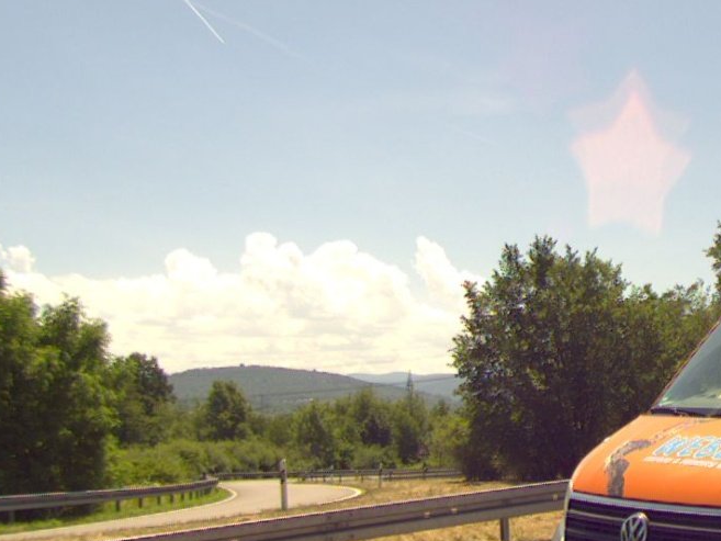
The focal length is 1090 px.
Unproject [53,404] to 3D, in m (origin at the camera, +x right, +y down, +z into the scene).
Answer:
(-7.92, 3.49, 30.71)

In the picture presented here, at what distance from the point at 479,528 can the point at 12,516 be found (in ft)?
69.7

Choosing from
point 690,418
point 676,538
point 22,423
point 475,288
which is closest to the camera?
point 676,538

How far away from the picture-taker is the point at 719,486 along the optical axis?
5152 millimetres

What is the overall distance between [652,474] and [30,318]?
2697 centimetres

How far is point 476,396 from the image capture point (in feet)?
123

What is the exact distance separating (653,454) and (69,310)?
1075 inches

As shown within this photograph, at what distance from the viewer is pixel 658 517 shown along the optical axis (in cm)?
546

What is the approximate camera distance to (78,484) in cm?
3378

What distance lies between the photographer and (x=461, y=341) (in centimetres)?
4089

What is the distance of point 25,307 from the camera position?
95.4ft

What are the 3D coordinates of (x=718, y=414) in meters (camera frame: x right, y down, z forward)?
(2.02, 0.77, 5.90)

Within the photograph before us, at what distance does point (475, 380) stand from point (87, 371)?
13.0 meters

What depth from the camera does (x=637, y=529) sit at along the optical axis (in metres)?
5.62

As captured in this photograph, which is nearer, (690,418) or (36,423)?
(690,418)

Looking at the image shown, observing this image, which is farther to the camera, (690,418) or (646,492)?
(690,418)

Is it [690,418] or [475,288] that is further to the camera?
[475,288]

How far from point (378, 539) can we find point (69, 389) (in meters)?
20.7

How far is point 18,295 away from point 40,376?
2235 millimetres

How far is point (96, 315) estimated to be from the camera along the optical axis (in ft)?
112

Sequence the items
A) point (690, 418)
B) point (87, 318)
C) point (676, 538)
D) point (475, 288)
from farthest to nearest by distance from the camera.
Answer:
point (475, 288)
point (87, 318)
point (690, 418)
point (676, 538)

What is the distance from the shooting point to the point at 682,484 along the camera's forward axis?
5429mm

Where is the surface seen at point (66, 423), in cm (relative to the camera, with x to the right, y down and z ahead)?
(-785, 413, 3176)
